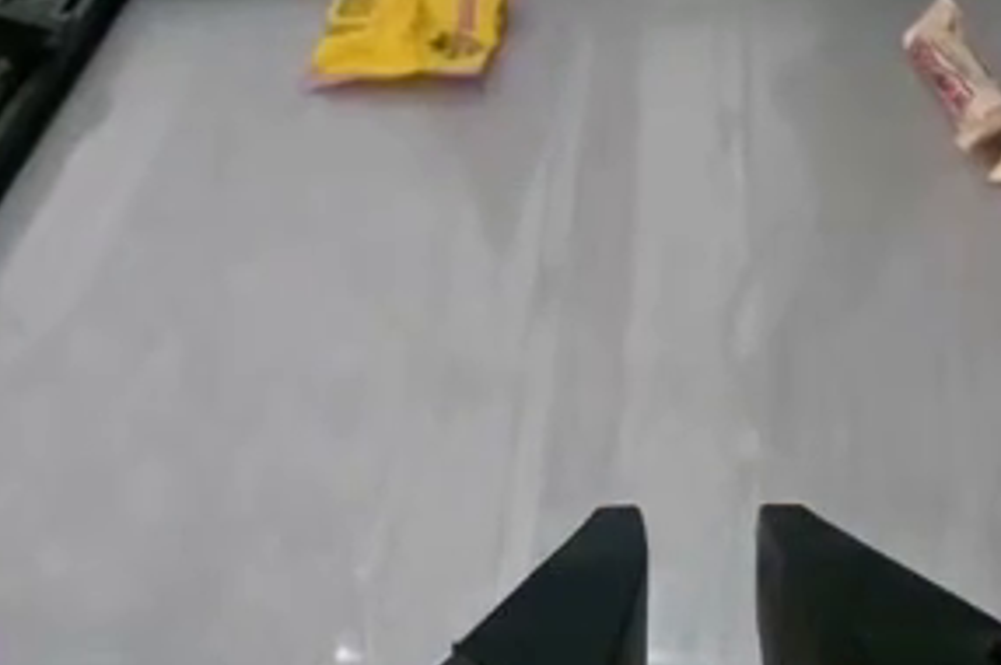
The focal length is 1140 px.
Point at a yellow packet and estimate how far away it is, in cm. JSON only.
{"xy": [418, 22], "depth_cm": 48.0}
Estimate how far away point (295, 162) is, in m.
0.440
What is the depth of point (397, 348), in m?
0.368
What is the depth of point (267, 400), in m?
0.358
